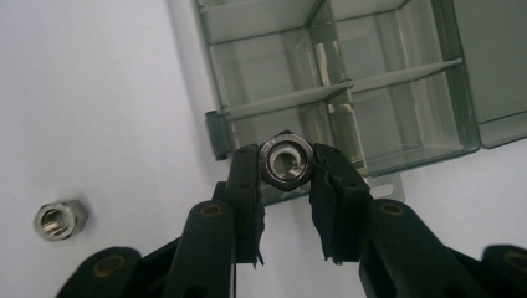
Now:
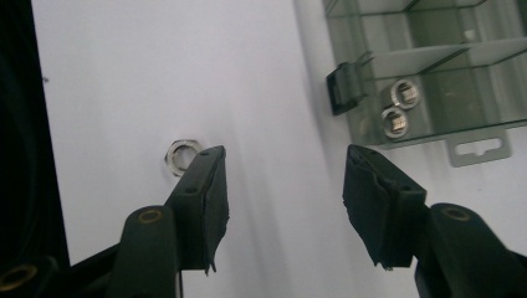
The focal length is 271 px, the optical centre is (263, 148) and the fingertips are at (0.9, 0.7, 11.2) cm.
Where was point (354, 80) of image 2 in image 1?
[223, 130]
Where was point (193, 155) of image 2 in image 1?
[66, 219]
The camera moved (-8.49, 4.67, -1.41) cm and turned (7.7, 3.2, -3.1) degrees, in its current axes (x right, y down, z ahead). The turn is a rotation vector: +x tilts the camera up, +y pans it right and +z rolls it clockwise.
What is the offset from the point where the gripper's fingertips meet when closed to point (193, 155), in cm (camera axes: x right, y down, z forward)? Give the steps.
Match in image 1: (66, 219)
Lens distortion: small
Corrected for the turn = (66, 219) rotated by (-7.7, -3.2, 3.1) degrees = (27, 251)
Parallax in x = 27 - 193 = -166 px
Pixels from centre = 27 - 263 = -236 px
Depth = (focal length * move right - pixels from centre * move ahead) / parallax = (271 * (-8.49) - (-236) * (-1.41)) / (-166) = (-2300.79 - 332.76) / (-166) = -2633.55 / (-166) = 15.9 cm
Right of the camera = (x - centre x) * depth / focal length = (193 - 263) * 15.9 / 271 = -4.1 cm
Down from the camera = (y - centre y) * depth / focal length = (155 - 148) * 15.9 / 271 = 0.4 cm
Offset = (right, down, depth) - fingertips = (-4.1, 0.4, 15.9) - (0.9, 0.7, 11.2) = (-5.0, -0.3, 4.7) cm
Between the fingers? no
